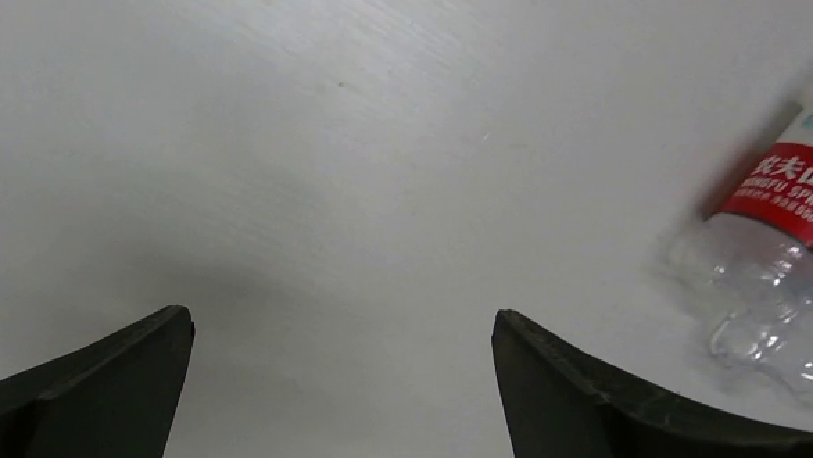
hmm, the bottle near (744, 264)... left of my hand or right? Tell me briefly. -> Right, that's it.
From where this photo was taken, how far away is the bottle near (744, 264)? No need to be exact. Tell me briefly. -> 30cm or so.
